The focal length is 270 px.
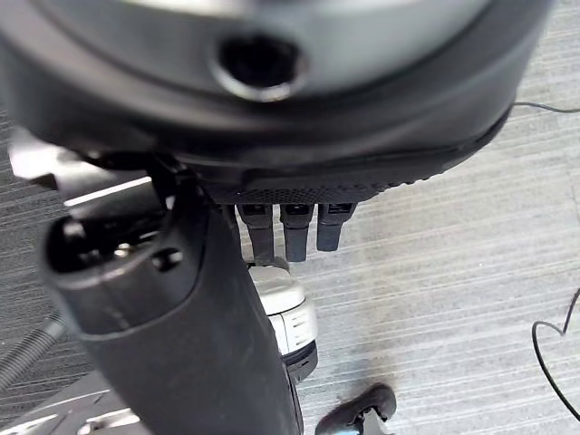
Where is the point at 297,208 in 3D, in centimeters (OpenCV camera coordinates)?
(0.4, -0.9, 14.0)

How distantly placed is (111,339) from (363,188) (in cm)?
7.3

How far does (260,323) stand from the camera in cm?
8.3

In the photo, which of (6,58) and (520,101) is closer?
(6,58)

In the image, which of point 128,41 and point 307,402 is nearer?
point 128,41

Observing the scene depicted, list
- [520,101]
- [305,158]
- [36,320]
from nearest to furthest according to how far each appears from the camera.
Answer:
[305,158] < [520,101] < [36,320]

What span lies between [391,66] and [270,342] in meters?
0.081

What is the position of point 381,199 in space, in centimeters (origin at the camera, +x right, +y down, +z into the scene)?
(21.0, -6.2, 61.7)

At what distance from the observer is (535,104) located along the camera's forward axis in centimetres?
57.3

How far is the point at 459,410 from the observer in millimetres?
631

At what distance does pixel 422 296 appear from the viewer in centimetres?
62.1

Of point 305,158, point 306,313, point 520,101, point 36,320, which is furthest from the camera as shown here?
point 36,320

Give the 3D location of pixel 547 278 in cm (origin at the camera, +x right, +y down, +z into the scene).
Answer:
(56.4, 11.2, 59.1)

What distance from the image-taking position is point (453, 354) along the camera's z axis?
62.3 centimetres

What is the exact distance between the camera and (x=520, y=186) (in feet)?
1.924

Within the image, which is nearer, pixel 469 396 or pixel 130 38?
pixel 130 38

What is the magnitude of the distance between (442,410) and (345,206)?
2.445 feet

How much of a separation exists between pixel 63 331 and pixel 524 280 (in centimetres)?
99.0

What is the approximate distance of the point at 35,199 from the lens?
28.34 inches

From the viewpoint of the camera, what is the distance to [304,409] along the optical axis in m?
0.675

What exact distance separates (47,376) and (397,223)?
1.023m

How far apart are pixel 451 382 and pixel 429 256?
29.8 centimetres

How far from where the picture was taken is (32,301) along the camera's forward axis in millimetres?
741
